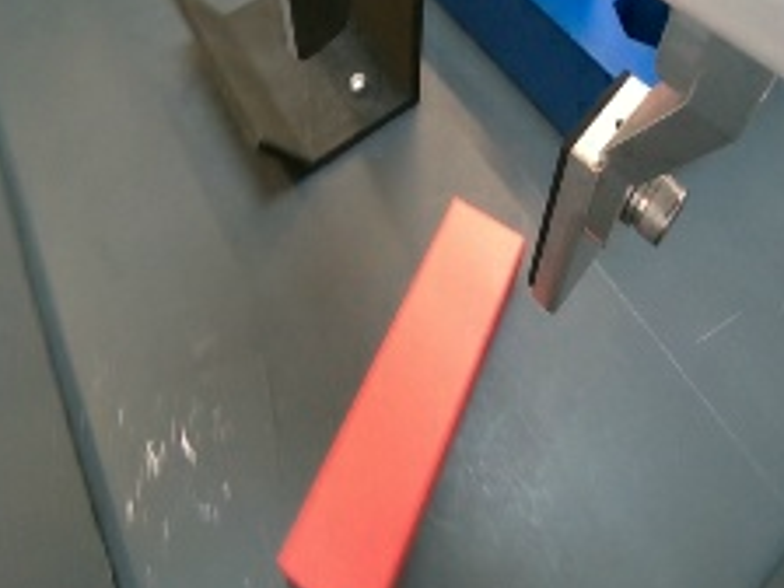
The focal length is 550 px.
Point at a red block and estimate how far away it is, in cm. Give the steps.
Location: (348, 544)
Endpoints: (355, 400), (450, 437)
Size in pixels = sqrt((450 - 355)^2 + (437 - 400)^2) = 102 px
Real size ≈ 4.1 cm
Distance from the camera = focal length * real size / size in pixels = 550 * 4.1 / 102 = 22.1 cm
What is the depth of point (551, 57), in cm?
31.3
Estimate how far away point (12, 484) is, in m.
0.212
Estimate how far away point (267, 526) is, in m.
0.232
